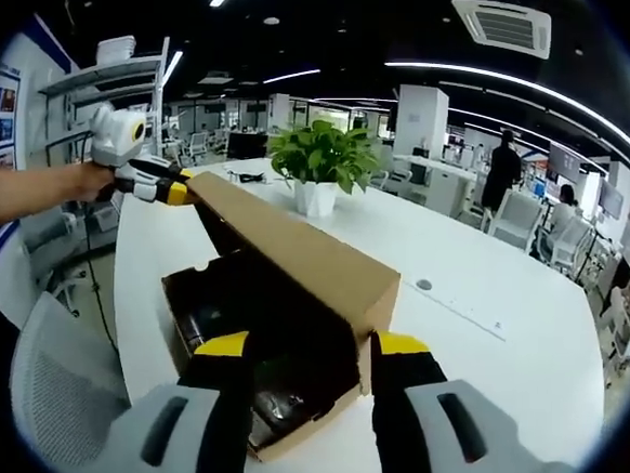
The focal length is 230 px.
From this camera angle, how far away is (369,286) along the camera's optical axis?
0.408 ft

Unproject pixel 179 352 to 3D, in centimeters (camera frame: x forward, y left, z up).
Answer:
(28.1, 21.5, -18.5)

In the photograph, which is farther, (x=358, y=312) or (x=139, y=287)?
(x=139, y=287)

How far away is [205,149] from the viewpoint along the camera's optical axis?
15.966ft

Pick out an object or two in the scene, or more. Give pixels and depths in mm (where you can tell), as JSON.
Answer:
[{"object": "grey mesh chair", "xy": [61, 411]}, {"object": "brown cardboard shoe box", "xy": [293, 442]}, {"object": "potted green plant", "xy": [319, 162], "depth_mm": 664}, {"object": "white table", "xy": [484, 369], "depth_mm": 266}]

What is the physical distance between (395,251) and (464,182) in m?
2.936

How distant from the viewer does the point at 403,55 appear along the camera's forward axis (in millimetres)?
3022

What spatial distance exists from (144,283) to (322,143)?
24.69 inches

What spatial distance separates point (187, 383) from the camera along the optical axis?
6.1 centimetres

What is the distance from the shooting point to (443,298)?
0.443m

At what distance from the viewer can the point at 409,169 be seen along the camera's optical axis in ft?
12.736

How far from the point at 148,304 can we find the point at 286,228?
1.248ft

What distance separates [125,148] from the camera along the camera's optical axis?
198 millimetres

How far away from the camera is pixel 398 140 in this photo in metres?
5.179

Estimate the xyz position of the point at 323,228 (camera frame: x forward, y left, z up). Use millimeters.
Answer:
(711, -25, 24)

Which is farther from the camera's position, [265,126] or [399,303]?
[265,126]

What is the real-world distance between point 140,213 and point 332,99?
6.577m

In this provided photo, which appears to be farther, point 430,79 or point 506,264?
point 430,79
